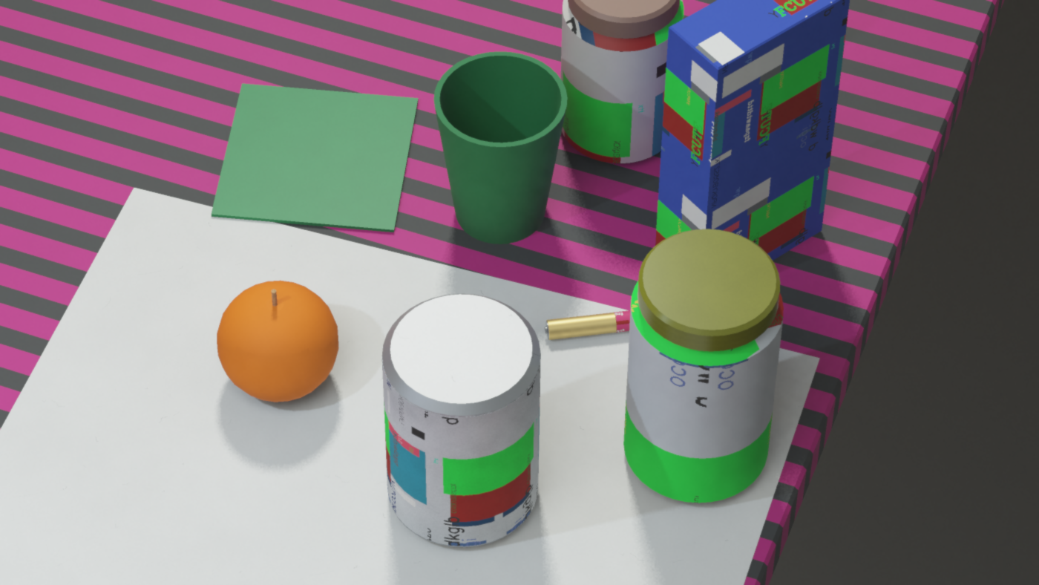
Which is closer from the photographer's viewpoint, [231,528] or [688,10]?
[231,528]

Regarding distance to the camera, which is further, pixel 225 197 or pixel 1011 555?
pixel 1011 555

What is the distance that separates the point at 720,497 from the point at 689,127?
0.598 ft

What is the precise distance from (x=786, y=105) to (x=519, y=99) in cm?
15.7

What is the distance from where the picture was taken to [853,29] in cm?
172.8

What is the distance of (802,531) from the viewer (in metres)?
2.663

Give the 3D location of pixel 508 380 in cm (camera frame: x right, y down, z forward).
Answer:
(-0.5, 4.1, 141.8)

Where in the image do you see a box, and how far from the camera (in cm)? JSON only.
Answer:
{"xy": [751, 119], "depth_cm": 151.1}

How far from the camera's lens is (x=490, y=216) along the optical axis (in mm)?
1601

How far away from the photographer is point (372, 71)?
1.704m

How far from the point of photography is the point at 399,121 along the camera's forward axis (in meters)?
1.676

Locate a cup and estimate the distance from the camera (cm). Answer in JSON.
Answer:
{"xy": [500, 113], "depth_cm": 161.8}

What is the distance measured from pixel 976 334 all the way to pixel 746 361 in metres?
1.418

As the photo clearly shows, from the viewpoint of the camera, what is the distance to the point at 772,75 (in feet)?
4.913

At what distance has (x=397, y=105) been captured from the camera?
168.3 centimetres

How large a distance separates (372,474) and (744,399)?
19.7 centimetres

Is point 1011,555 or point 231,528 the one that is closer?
point 231,528

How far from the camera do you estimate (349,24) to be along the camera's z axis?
172.8cm

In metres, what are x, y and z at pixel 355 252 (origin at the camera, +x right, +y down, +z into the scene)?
(-0.086, -0.021, 1.616)
